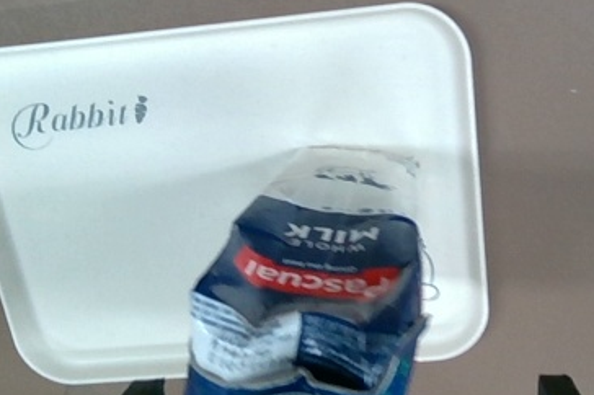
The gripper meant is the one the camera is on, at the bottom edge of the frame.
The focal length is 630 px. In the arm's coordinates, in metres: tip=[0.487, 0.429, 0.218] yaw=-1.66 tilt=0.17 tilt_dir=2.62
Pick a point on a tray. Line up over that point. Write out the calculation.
Tray: pixel (113, 222)
Where the gripper would land: (363, 332)
Gap right in the image ≈ -0.174 m
Gap up in the image ≈ -0.039 m, ignoring height (the point only appears above the landing spot because of the viewpoint)
Image right, in the arm's axes = (cos(yaw), sin(yaw)) = (cos(-1.66), sin(-1.66)) = (-0.089, -0.996)
Image up, in the arm's axes = (-sin(yaw), cos(yaw)) = (0.996, -0.089)
Move = gap right × image right + gap up × image up = -0.174 × (-0.089, -0.996) + (-0.039) × (0.996, -0.089) = (-0.023, 0.177) m
Target = tip + move = (0.487, 0.429) + (-0.023, 0.177) = (0.464, 0.606) m
Distance to move = √((-0.023)² + 0.177²) = 0.178 m
Lined up to begin with (within 0.02 m)? 0.178 ≥ 0.02, so no
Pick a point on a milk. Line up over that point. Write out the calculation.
Milk: pixel (307, 320)
Where the gripper would land: (363, 332)
Gap right in the image ≈ -0.017 m
Gap up in the image ≈ 0.006 m
Image right, in the arm's axes = (cos(yaw), sin(yaw)) = (cos(-1.66), sin(-1.66)) = (-0.089, -0.996)
Image up, in the arm's axes = (-sin(yaw), cos(yaw)) = (0.996, -0.089)
Move = gap right × image right + gap up × image up = -0.017 × (-0.089, -0.996) + 0.006 × (0.996, -0.089) = (0.007, 0.016) m
Target = tip + move = (0.487, 0.429) + (0.007, 0.016) = (0.494, 0.445) m
Distance to move = √(0.007² + 0.016²) = 0.017 m
Lined up to begin with (within 0.02 m)? 0.017 < 0.02, so yes
